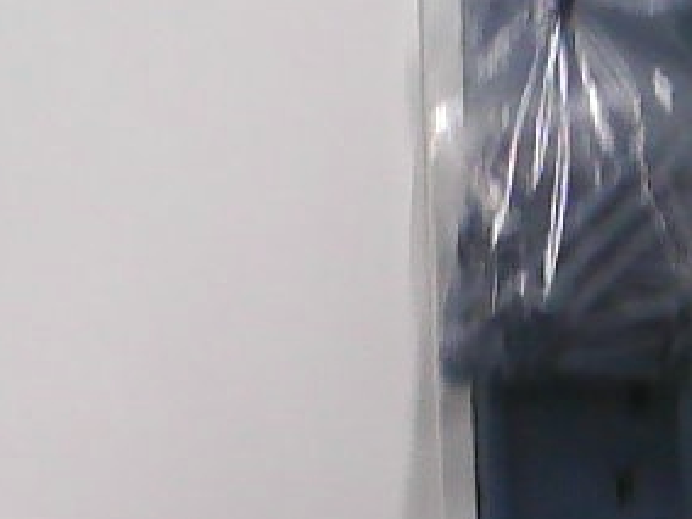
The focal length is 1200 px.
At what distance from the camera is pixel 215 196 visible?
2.684ft

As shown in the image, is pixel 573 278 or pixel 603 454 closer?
pixel 573 278

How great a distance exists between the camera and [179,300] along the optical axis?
2.672ft

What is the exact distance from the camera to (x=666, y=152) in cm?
78.6

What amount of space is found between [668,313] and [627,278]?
0.033 metres

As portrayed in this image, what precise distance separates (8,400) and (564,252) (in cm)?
37.7

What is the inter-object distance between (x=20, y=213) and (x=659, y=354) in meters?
0.421

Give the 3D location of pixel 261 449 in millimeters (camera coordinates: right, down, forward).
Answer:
(-57, 131, 823)

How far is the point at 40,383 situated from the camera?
2.628 feet

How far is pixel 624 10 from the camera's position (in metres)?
0.806

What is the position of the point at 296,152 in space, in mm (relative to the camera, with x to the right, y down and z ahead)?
(-34, -73, 826)

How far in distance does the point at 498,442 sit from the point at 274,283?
18.4 cm

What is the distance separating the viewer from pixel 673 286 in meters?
0.769

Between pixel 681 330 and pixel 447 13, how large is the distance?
10.18 inches

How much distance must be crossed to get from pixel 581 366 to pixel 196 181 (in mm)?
279

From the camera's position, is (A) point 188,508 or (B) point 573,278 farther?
(A) point 188,508

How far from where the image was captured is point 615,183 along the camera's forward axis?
0.777m

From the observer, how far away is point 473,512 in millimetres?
827

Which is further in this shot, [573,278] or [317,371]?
[317,371]

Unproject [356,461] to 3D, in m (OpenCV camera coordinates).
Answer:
(0.008, 0.140, 0.832)

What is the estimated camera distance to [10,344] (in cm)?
79.8
